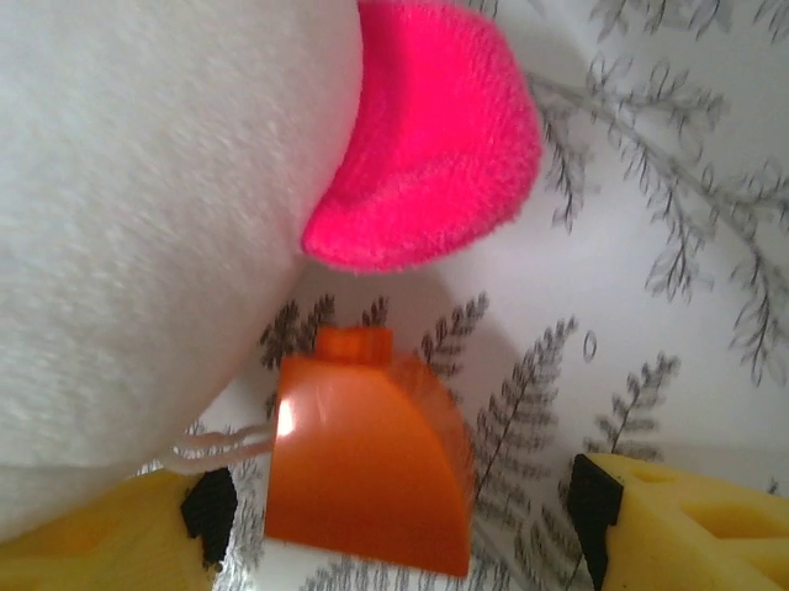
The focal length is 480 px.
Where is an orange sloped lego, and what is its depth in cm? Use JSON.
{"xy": [370, 473], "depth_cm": 7.3}
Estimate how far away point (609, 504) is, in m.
0.08
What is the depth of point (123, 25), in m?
0.04
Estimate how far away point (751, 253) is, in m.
0.09
